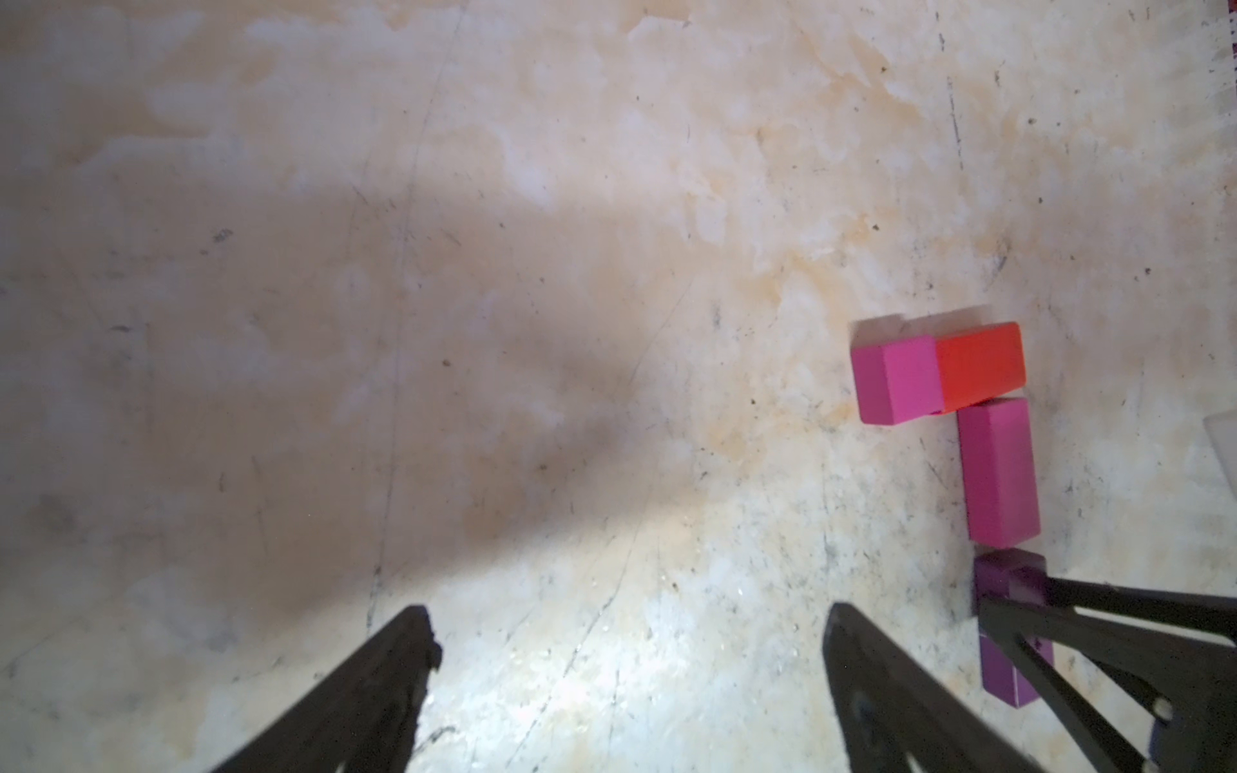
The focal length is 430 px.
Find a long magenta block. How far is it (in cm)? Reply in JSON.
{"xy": [1000, 472], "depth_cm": 19.2}
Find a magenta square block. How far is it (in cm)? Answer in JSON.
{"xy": [897, 382], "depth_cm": 16.9}
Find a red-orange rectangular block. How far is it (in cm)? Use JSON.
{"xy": [981, 364], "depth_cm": 18.8}
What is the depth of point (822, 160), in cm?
17.7
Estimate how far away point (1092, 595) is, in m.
0.190
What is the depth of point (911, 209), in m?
0.196
